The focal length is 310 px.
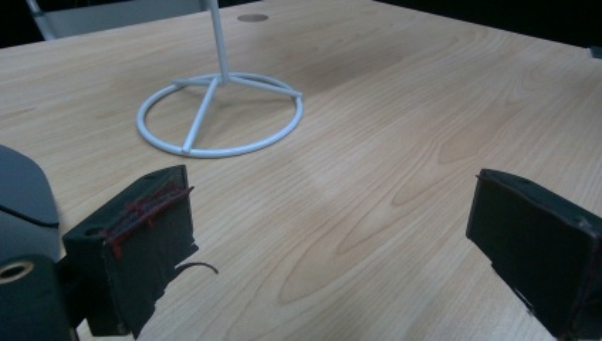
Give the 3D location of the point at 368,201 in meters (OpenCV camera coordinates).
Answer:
(0.041, 0.018, 0.188)

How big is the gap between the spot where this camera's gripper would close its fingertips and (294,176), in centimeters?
9.1

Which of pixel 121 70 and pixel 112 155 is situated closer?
pixel 112 155

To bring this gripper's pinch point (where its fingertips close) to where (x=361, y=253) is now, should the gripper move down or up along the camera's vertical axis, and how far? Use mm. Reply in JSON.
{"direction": "down", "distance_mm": 35}

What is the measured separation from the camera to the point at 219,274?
5.88 inches

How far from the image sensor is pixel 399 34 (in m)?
0.438

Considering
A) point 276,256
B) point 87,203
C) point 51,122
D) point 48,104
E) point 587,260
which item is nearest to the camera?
point 587,260

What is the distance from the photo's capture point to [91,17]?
139.6cm

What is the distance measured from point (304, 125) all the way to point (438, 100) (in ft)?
0.441

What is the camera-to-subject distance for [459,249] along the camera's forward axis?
0.533 feet

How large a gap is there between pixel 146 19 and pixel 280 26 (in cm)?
143.5

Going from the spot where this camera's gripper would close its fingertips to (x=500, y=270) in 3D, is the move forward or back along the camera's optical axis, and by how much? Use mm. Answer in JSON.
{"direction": "back", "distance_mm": 32}

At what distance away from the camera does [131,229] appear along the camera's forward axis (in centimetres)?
6.3

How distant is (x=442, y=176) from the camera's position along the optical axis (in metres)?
0.206

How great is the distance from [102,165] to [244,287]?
14.1 centimetres

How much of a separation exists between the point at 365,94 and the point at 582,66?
0.926ft

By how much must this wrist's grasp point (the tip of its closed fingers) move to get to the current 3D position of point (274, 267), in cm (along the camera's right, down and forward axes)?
(-2.3, 4.0, 3.9)

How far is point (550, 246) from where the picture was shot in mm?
67

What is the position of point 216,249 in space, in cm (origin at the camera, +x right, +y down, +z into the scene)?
(-4.4, 4.1, 16.0)

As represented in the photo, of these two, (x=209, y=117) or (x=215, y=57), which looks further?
(x=215, y=57)

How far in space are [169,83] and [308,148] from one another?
0.176 meters

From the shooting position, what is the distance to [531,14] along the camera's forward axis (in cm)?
48.8

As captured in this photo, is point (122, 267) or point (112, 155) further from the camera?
point (112, 155)

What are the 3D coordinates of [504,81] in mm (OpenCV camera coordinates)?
(216, -95, 324)

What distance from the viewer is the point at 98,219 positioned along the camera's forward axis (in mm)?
62

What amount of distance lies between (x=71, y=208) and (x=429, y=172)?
0.226 metres

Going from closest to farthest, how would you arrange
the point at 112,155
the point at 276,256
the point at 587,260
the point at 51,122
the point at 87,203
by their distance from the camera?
the point at 587,260 → the point at 276,256 → the point at 87,203 → the point at 112,155 → the point at 51,122
